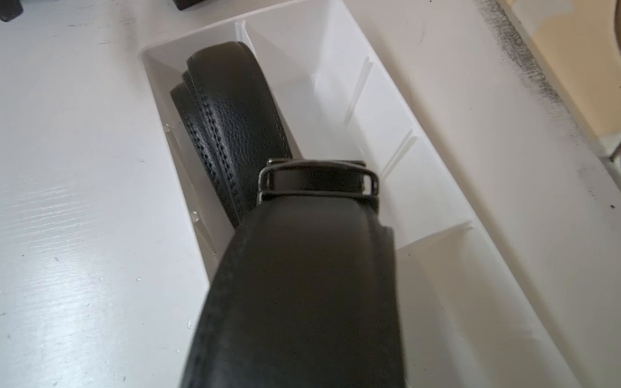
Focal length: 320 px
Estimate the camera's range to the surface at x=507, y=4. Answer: 15.9 inches
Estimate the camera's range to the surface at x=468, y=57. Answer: 14.5 inches
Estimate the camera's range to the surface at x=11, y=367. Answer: 7.4 inches
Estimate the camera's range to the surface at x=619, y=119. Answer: 13.3 inches
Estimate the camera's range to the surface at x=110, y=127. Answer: 10.6 inches
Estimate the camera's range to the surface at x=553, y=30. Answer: 14.9 inches
